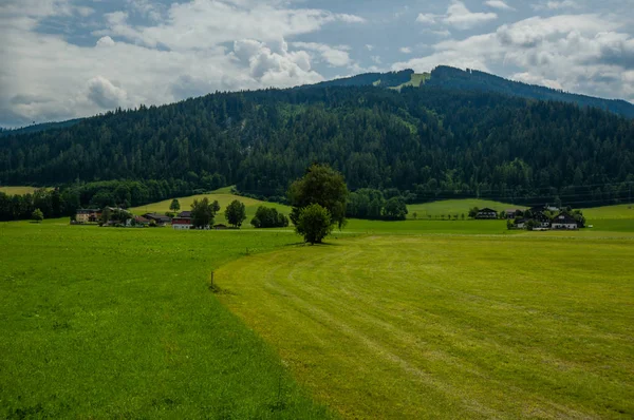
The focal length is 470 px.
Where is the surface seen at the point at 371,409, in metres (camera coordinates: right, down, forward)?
(1.63, 5.99, 14.04)

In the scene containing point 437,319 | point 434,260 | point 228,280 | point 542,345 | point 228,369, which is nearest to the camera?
point 228,369

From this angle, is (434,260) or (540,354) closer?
(540,354)

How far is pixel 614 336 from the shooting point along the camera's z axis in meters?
21.5

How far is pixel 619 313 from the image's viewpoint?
25.9 meters

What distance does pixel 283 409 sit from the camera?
45.7 feet

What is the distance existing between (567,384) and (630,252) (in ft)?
187

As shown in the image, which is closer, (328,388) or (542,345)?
(328,388)

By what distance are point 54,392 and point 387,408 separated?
10.5m

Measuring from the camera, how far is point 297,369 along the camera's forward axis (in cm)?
1736

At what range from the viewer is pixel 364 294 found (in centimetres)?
3266

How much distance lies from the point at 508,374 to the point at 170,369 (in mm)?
12207

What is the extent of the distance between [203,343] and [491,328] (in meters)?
13.8

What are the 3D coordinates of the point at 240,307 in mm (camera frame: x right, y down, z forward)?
(-4574, 5836, 28000)

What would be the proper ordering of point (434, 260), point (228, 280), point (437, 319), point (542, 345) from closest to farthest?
point (542, 345)
point (437, 319)
point (228, 280)
point (434, 260)

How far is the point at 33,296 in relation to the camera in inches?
1149

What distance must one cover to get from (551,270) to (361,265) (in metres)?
18.6

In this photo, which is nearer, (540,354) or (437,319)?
(540,354)

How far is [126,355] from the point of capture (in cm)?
1838

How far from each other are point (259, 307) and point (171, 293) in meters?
6.62

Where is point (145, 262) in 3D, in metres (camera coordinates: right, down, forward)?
(-17.56, 5.35, 47.97)

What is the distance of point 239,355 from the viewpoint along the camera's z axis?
18828 millimetres

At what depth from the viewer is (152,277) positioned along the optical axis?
124 ft
